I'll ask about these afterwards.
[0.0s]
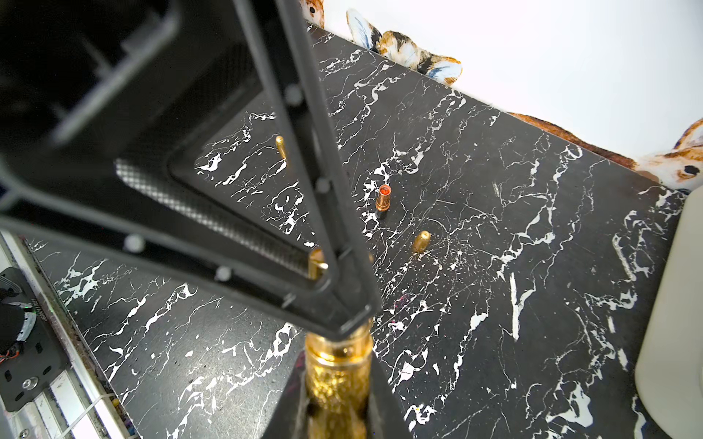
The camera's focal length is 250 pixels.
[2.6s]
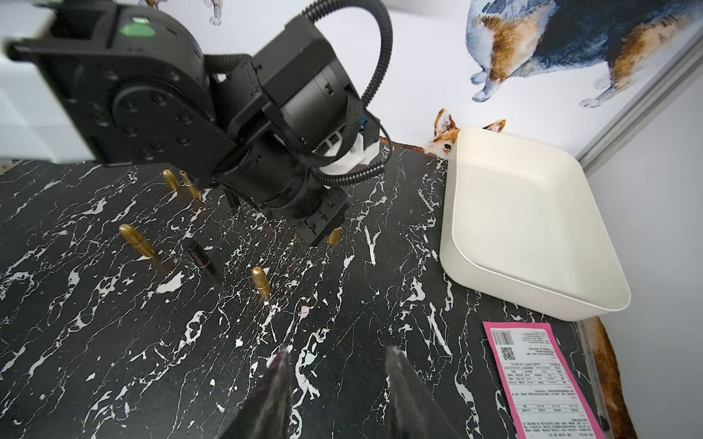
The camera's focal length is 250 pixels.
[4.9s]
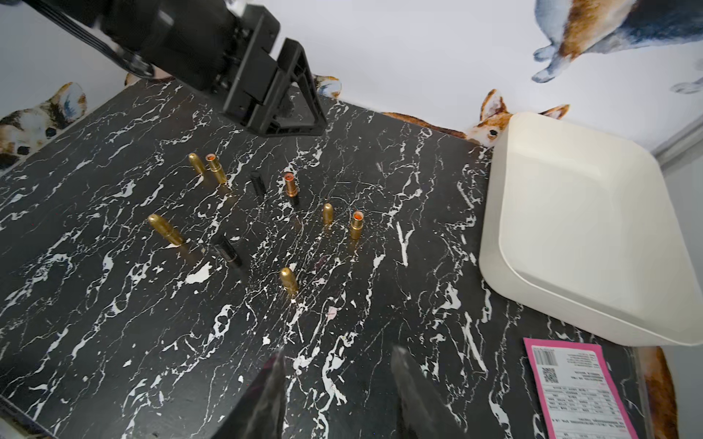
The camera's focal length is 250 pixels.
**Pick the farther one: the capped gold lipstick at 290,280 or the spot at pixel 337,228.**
spot at pixel 337,228

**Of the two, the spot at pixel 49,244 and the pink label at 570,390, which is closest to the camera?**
pink label at 570,390

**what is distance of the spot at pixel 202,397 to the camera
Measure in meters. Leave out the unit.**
0.313

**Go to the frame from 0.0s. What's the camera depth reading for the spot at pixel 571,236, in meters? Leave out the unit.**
0.352

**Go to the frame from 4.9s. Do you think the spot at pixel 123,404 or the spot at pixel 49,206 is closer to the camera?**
spot at pixel 123,404

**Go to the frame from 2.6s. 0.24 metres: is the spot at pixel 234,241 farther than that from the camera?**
yep

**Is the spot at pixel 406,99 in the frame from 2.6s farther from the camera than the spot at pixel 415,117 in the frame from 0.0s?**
yep

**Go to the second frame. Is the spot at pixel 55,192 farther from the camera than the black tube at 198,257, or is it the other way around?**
spot at pixel 55,192

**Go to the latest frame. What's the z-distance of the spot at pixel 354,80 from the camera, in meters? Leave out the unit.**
0.591

